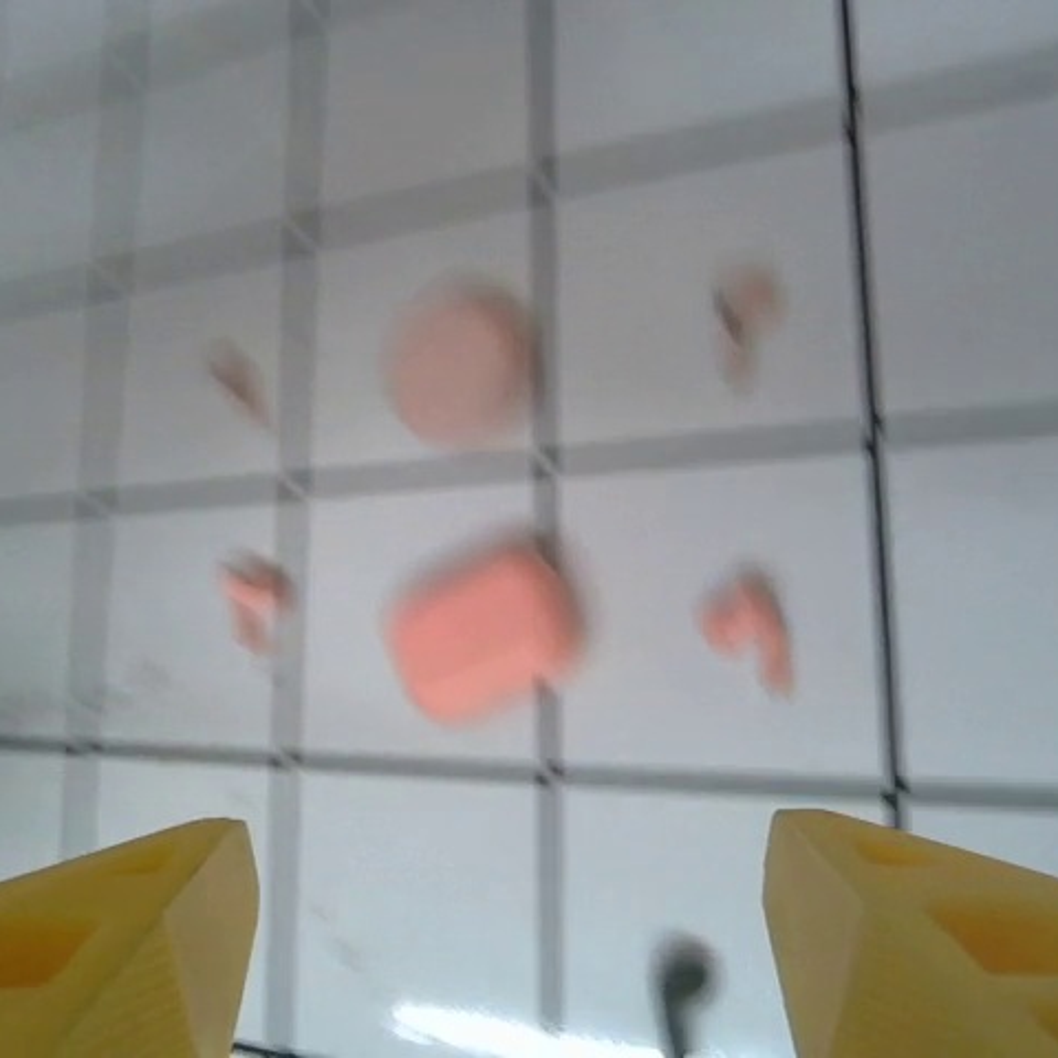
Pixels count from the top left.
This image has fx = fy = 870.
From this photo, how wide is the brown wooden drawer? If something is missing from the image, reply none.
none
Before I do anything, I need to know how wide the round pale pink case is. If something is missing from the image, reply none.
5.2 cm
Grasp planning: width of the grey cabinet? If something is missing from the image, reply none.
none
